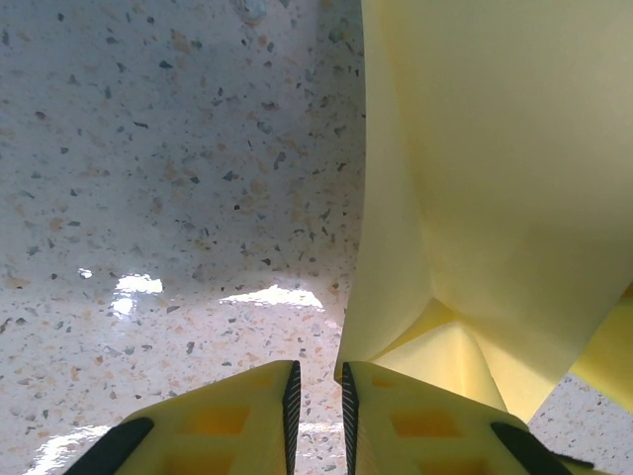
### How far into the scene is the spot at pixel <327, 295>, counting from the camera? A rough figure will do.
5 inches

### Estimate the distance from the camera to the spot at pixel <64, 392>. A rough figure will do.
4 inches

### The spot at pixel <159, 58> is how far from the camera? A rough figure will do.
3 inches

### Estimate the extra distance from the camera to the spot at pixel <536, 169> compared with the spot at pixel <463, 415>. A rough figure will do.
2 inches

### Is the camera more than 6 inches away from the spot at pixel <347, 22>? Yes or no?
no

### Depth to the spot at pixel <13, 171>, please. A rough figure will do.
4 inches

